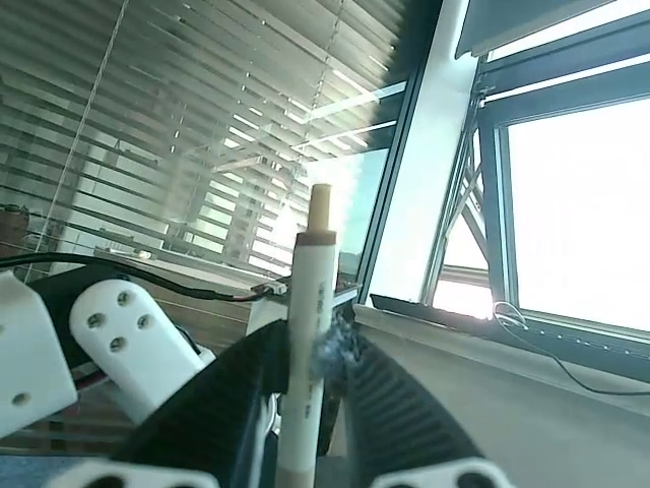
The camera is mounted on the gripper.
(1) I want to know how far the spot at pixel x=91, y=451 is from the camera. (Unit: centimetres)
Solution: 62
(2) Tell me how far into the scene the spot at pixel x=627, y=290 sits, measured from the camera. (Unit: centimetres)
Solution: 81
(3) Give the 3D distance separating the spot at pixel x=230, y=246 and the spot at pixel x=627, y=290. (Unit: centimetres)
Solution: 69
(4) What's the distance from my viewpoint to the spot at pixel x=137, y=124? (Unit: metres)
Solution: 0.65
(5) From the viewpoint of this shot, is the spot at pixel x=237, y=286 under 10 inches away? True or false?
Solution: false
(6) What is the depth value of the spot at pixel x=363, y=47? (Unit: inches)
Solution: 34
